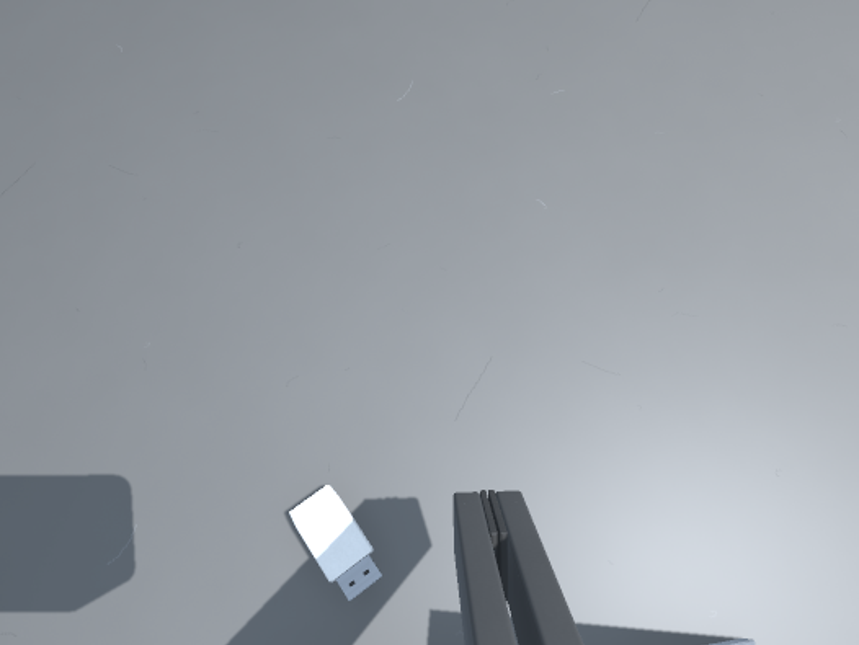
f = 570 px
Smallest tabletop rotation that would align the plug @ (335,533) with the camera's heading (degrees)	36°
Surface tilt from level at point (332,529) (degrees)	0°
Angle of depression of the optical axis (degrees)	67°
